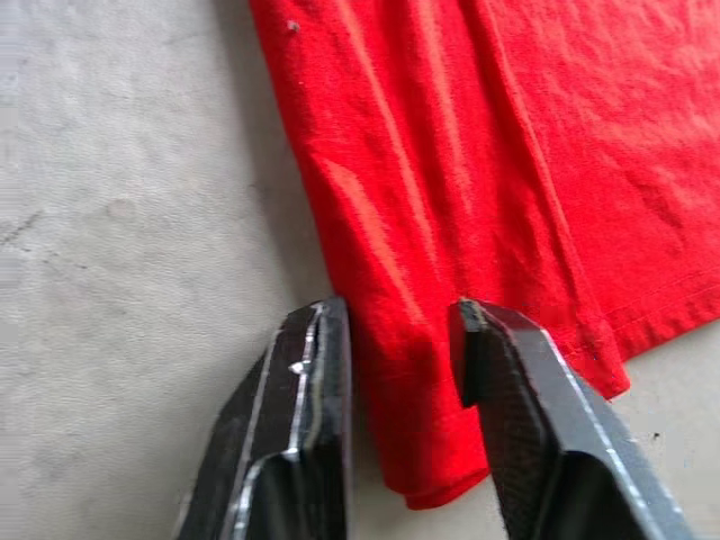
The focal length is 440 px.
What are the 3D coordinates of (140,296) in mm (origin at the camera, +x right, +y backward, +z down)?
(-46, -92, 6)

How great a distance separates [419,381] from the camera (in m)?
0.098

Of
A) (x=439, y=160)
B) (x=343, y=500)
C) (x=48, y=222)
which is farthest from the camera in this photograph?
(x=439, y=160)

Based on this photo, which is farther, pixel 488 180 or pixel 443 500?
pixel 488 180

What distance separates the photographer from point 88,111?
92 mm

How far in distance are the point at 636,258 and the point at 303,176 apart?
114 millimetres

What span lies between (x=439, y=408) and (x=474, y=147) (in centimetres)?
7.2

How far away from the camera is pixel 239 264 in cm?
10.0

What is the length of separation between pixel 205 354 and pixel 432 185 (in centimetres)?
7.1

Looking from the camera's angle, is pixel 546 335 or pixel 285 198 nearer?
pixel 546 335

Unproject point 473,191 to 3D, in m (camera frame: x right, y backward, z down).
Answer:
(0.031, -0.123, -0.021)

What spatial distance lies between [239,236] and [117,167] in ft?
0.095

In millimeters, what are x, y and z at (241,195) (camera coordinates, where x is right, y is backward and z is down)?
(-28, -102, -17)

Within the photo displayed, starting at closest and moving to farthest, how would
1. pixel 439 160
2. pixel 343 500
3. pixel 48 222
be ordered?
pixel 343 500 < pixel 48 222 < pixel 439 160

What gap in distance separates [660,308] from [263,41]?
0.483ft

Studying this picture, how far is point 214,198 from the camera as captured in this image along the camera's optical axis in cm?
10.0

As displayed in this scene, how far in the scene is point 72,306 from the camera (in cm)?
8.7

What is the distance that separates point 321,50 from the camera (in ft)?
0.335

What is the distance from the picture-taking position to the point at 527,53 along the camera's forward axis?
133 millimetres

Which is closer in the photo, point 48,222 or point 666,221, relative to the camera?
point 48,222

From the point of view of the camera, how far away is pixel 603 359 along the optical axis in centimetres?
12.8

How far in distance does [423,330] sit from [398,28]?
78 millimetres

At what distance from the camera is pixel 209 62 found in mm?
103
